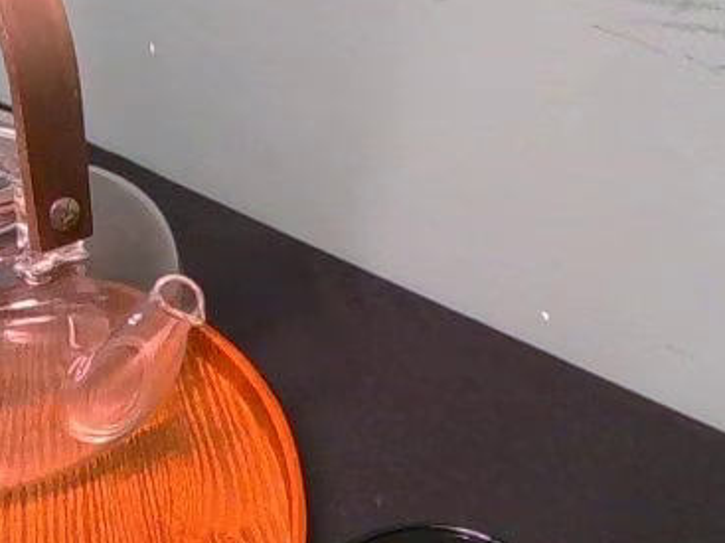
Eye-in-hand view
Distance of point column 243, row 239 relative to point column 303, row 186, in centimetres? Somewhere around 4.7 centimetres.
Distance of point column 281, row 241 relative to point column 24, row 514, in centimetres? Somewhere around 24.4 centimetres.
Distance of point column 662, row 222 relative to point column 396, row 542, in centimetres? Somewhere around 21.1 centimetres.
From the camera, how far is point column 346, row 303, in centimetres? Estimated at 40.8 centimetres.
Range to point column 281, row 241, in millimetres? Its depth is about 469 millimetres.
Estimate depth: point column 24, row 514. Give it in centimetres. Roughly 25.5 centimetres from the viewpoint.
